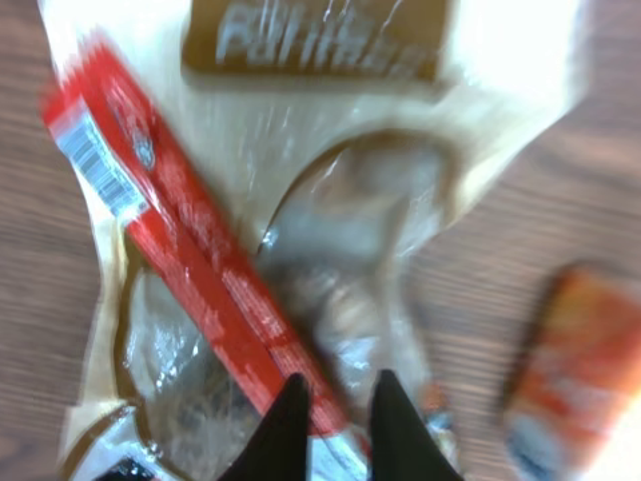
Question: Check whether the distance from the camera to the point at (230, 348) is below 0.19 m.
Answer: Yes.

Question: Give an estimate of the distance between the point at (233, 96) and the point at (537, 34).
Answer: 0.100 m.

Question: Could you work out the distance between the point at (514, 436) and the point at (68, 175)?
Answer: 0.185 m.

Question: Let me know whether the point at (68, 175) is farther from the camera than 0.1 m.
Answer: Yes.

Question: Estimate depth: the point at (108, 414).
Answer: 0.149 m.

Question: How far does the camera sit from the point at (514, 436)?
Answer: 0.156 m.

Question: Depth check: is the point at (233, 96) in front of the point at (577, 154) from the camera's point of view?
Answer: Yes.

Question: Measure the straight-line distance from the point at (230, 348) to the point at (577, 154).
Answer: 0.133 m.

